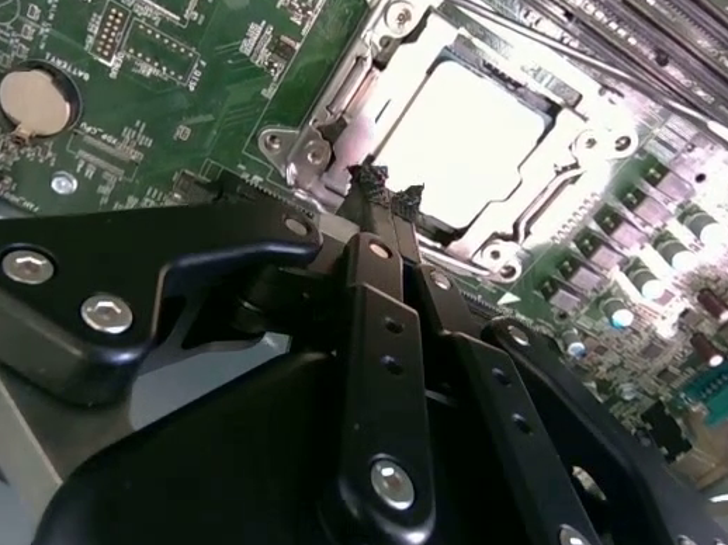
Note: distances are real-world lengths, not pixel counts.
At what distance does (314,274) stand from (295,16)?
0.08m

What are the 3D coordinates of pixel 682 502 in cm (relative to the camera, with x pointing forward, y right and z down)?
(9.0, 4.9, 3.6)

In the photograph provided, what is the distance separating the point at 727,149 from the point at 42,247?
19.4 cm

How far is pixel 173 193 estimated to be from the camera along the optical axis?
178 mm

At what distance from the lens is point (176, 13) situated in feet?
0.49

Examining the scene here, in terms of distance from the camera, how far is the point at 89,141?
16.6cm

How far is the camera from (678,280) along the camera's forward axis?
0.21 m

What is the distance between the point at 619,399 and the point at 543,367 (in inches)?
6.03

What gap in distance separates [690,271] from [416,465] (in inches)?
7.08

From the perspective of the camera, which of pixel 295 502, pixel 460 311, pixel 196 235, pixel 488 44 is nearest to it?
pixel 295 502

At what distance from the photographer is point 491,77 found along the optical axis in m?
0.16

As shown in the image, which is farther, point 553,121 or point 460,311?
point 553,121

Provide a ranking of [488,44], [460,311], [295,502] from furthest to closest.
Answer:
[488,44]
[460,311]
[295,502]

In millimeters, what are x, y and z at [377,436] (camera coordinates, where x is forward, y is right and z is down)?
(69, 2, 20)

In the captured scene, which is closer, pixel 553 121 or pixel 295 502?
pixel 295 502

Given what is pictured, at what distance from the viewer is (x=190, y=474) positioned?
0.201 ft

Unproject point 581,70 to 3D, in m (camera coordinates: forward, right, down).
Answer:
(0.163, 0.063, -0.059)

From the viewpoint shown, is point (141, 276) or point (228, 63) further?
point (228, 63)

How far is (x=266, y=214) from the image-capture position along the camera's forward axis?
11.0 cm

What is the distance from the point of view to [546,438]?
85 millimetres

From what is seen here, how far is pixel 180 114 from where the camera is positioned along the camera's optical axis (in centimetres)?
16.4

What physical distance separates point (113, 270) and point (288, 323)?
0.134 ft

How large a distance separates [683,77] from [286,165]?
121mm
